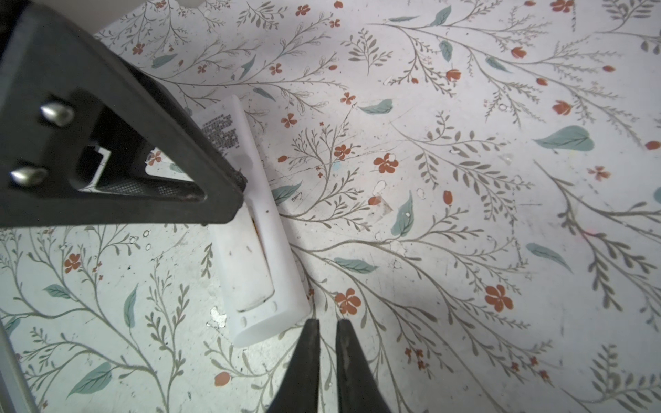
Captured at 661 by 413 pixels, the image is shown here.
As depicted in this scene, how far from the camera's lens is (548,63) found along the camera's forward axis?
0.591ft

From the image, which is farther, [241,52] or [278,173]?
[241,52]

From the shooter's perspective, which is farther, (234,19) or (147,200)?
(234,19)

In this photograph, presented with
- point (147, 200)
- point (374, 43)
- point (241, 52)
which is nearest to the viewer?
point (147, 200)

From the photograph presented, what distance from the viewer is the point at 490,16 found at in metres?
0.20

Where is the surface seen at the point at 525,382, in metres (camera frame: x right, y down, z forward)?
(0.104, 0.090, 0.121)

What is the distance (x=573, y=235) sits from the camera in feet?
0.46

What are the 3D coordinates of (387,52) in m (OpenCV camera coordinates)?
(0.055, -0.127, 0.212)

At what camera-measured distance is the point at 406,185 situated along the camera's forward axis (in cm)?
16.7

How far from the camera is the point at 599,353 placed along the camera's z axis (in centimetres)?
12.0

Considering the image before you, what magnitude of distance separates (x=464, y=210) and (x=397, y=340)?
8.9 cm

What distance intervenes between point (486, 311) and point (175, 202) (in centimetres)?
17.1

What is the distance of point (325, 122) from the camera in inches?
7.81

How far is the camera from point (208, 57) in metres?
0.25

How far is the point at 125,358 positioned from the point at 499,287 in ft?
0.82

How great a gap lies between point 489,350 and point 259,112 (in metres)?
0.23

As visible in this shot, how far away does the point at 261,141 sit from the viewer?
0.20 metres

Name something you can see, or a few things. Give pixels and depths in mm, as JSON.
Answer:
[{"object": "remote control", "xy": [250, 257], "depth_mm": 143}, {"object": "flowered table", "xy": [464, 214], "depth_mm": 154}]
